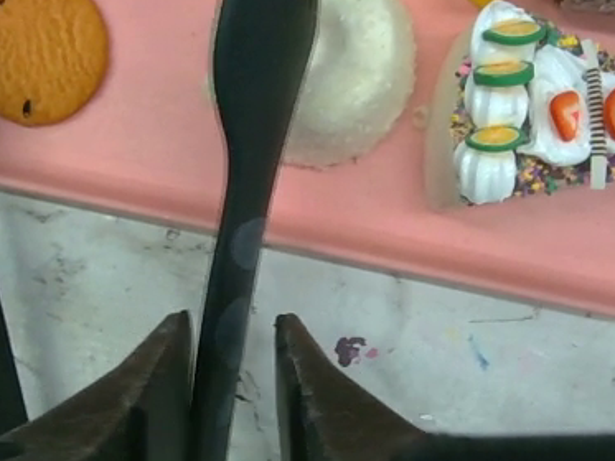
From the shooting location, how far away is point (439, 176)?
0.17 metres

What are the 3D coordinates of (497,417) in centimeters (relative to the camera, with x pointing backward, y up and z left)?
(-18.5, -5.3, -5.3)

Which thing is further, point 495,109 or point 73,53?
point 73,53

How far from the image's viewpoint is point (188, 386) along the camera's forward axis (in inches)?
5.49

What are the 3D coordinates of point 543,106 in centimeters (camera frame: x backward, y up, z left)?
(-14.7, 2.7, -5.2)

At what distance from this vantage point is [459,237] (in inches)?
7.17

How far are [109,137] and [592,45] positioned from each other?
4.95 inches

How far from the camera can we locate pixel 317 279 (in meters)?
0.18

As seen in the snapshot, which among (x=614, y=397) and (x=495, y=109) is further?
(x=614, y=397)

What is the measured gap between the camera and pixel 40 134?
183 millimetres

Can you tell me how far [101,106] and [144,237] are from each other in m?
0.04

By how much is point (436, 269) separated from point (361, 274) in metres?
0.02

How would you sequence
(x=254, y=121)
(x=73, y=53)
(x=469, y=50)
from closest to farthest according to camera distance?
(x=254, y=121) < (x=469, y=50) < (x=73, y=53)

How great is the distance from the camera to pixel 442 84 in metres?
0.17

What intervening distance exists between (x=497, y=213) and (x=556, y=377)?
5.0 centimetres

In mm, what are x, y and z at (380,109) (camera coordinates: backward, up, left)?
(-169, 31, -18)

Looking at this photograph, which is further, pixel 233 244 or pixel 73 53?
pixel 73 53

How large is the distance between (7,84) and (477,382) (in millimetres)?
157

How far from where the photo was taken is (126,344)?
186mm

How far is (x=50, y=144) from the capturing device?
0.18 metres

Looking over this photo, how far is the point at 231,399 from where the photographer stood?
0.472 feet

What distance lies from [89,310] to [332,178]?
3.16 inches

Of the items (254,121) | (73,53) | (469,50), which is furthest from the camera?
(73,53)
